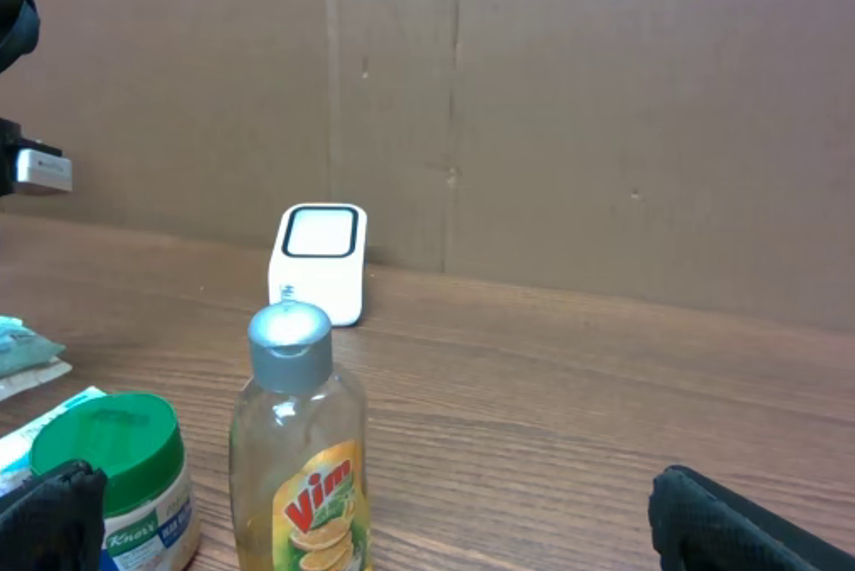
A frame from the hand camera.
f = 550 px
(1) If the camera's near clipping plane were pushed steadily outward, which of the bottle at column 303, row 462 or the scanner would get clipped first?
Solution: The bottle
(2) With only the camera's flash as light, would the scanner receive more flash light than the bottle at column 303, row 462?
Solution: No
